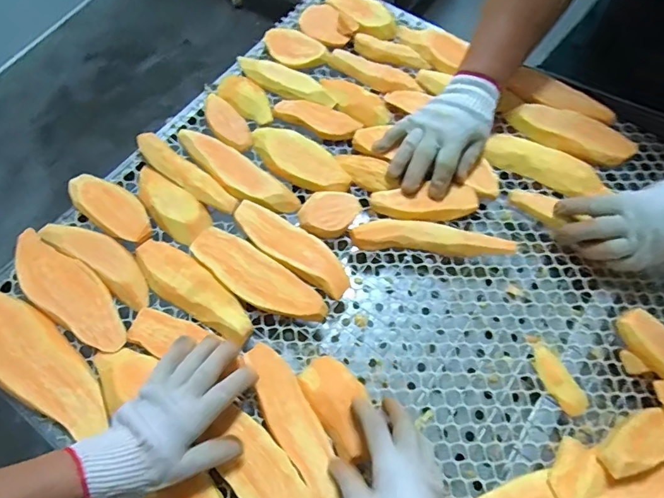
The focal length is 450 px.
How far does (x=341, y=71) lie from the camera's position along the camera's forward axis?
2.326 ft

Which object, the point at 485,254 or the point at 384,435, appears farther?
the point at 485,254

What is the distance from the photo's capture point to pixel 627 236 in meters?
0.543

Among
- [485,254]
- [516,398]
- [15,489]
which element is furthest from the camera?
[485,254]

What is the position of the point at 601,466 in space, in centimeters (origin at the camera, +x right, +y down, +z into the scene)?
(25.2, 20.5, 46.2)

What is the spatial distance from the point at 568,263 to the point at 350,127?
32.8cm

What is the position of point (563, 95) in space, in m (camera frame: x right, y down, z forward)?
(0.328, -0.221, 0.692)

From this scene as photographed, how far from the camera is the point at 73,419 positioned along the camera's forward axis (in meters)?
0.430

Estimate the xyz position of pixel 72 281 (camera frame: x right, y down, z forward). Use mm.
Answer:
(-308, 38, 503)

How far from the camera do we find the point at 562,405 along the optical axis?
0.510 meters

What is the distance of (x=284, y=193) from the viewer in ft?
1.949

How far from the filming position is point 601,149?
25.97 inches

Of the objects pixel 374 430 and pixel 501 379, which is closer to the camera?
pixel 374 430

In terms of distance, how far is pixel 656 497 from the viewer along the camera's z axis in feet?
1.520

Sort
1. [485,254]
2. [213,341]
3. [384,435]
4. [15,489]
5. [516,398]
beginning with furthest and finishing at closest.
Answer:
[485,254], [516,398], [213,341], [384,435], [15,489]

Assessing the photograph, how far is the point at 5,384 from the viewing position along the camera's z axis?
440 millimetres

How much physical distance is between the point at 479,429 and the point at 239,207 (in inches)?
14.81

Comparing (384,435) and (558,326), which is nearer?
(384,435)

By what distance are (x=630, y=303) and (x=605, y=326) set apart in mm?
44

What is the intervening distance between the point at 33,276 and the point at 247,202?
0.274 meters

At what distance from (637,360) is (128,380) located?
1.813 ft

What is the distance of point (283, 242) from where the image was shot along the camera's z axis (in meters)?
0.563

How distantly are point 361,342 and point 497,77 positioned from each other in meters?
0.394
